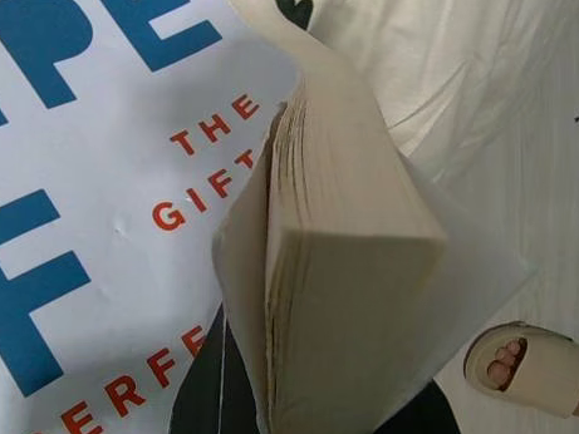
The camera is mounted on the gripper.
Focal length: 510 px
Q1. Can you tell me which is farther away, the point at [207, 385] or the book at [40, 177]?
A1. book at [40, 177]

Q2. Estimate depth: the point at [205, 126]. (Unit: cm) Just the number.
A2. 12.6

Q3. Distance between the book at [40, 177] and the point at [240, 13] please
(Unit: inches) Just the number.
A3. 2.9

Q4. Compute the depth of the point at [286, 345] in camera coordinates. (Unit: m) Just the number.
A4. 0.058

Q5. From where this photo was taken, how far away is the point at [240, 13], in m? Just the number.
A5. 0.144

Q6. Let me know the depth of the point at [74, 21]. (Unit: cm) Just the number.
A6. 13.0

